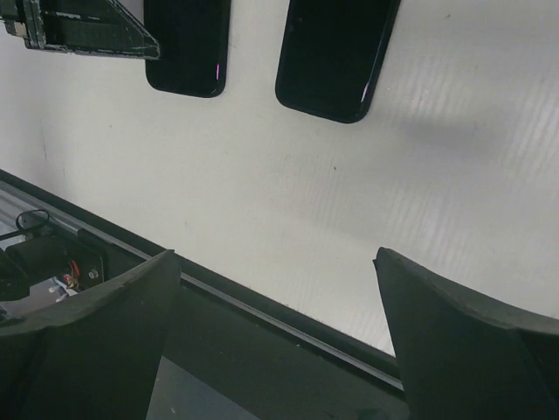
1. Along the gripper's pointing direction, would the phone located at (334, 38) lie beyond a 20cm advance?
No.
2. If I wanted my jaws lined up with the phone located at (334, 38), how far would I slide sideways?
Right 39mm.
